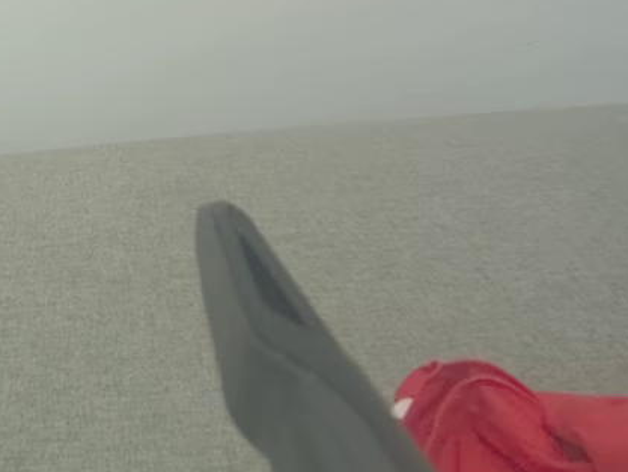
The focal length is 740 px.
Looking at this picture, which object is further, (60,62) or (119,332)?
(60,62)

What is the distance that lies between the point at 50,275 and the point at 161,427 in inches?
4.41

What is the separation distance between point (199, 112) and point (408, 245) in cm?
37.6

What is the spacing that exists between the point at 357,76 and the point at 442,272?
39.9 centimetres

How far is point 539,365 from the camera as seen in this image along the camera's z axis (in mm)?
315

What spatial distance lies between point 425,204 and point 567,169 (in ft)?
0.29

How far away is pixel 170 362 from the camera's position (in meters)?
0.30

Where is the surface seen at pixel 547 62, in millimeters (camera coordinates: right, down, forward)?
(210, -163, 763)

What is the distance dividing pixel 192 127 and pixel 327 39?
0.482 feet

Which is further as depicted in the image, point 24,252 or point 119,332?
point 24,252

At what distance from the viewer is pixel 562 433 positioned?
229 mm

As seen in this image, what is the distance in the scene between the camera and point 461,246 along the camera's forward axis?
1.243ft

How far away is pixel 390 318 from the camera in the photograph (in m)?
0.33

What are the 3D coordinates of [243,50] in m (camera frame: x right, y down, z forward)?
(-0.061, -0.171, 0.682)

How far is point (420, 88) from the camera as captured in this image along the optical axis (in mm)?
747

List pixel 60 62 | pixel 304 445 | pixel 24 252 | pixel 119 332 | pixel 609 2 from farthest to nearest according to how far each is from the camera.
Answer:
pixel 609 2 → pixel 60 62 → pixel 24 252 → pixel 119 332 → pixel 304 445

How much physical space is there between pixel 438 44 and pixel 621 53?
6.74 inches

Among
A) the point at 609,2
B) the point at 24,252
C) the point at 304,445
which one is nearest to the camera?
the point at 304,445

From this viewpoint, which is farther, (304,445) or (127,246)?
(127,246)

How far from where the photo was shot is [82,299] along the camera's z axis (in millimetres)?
328

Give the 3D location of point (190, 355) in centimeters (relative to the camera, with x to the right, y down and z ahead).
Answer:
(-4.9, 4.8, 30.3)

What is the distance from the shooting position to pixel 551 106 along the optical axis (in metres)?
0.79

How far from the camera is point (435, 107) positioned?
76.0 cm
